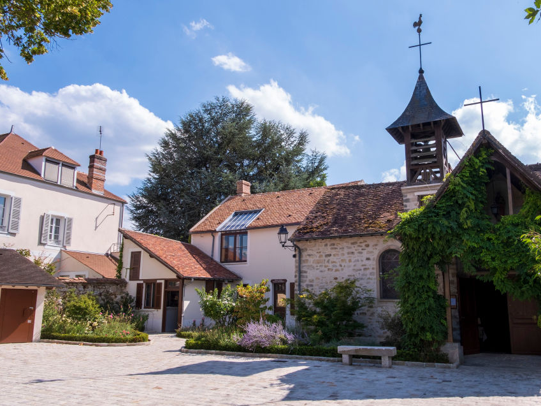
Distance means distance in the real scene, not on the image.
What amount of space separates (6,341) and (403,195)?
14988mm

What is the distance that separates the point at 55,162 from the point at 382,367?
808 inches

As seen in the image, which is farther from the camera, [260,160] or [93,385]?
[260,160]

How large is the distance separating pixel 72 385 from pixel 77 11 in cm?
723

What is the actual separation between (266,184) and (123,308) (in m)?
14.2

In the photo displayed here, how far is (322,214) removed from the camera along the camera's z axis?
716 inches

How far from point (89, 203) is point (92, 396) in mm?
19864

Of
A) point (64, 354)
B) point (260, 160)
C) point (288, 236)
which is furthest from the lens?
point (260, 160)

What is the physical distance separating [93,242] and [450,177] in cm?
2099

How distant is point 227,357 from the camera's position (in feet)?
43.4

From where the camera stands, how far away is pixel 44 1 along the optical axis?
8.53m

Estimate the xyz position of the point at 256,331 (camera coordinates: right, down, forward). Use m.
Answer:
(-0.42, 3.92, 13.70)

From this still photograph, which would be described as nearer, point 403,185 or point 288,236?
point 403,185

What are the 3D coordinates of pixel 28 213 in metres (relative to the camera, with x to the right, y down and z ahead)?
(-11.96, 0.50, 22.65)

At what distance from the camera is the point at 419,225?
11.3 meters

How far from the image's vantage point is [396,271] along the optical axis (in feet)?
40.5

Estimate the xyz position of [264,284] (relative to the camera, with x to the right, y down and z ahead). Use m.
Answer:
(-0.20, 2.91, 15.94)

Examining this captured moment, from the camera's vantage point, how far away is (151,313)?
21.6 meters

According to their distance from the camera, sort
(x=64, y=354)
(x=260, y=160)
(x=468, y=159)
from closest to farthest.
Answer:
(x=468, y=159), (x=64, y=354), (x=260, y=160)

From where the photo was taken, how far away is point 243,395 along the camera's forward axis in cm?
793

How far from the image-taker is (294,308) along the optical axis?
54.4ft

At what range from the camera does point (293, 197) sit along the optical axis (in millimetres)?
24826
